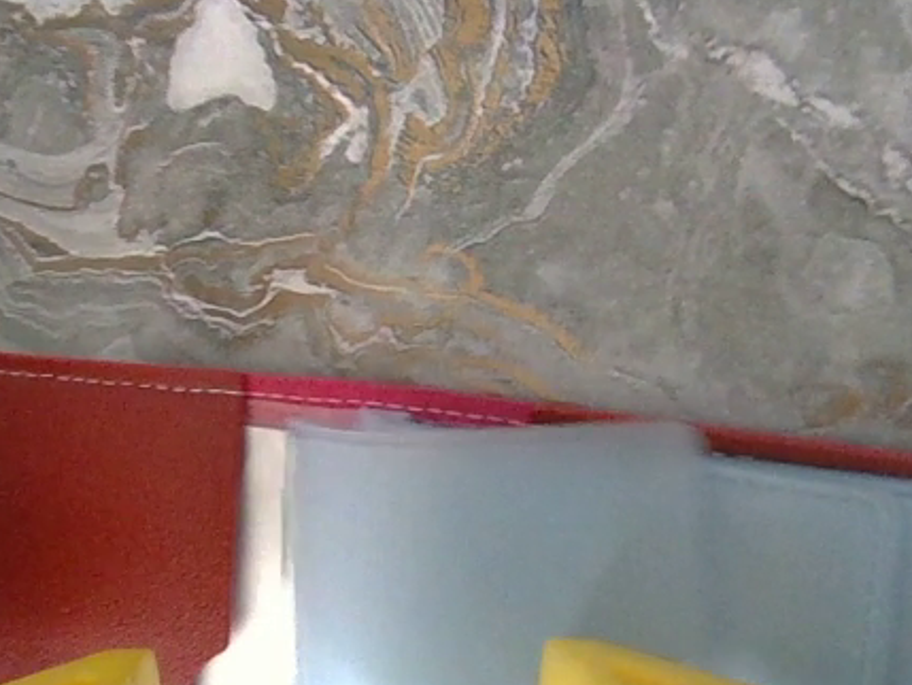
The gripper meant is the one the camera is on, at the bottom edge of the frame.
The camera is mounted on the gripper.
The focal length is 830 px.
<question>How far forward of the tool tip is the red wallet, along the tool axis? Give it in cm. Return JSON.</question>
<answer>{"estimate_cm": 4.0}</answer>
<question>Test item: indicate whether the red wallet is located left or right of the gripper. Return JSON.</question>
<answer>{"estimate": "left"}</answer>
